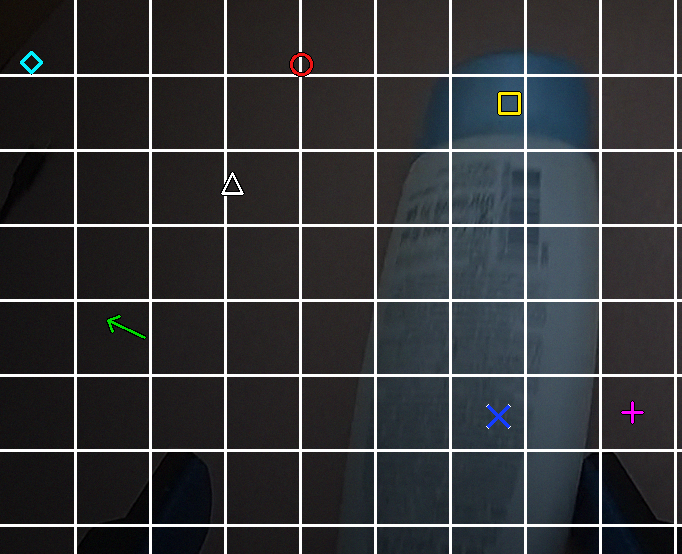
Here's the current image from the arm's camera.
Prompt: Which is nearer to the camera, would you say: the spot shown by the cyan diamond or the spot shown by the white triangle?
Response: The closer one is the spot shown by the white triangle.

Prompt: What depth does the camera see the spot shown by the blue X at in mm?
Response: Its depth is about 101 millimeters.

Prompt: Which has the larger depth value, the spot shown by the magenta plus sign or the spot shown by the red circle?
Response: It's the spot shown by the red circle.

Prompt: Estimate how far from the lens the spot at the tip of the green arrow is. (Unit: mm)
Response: Close to 191 millimeters.

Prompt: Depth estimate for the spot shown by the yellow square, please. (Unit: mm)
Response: It's 128 millimeters away.

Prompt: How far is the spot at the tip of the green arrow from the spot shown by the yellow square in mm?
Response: ~134 millimeters

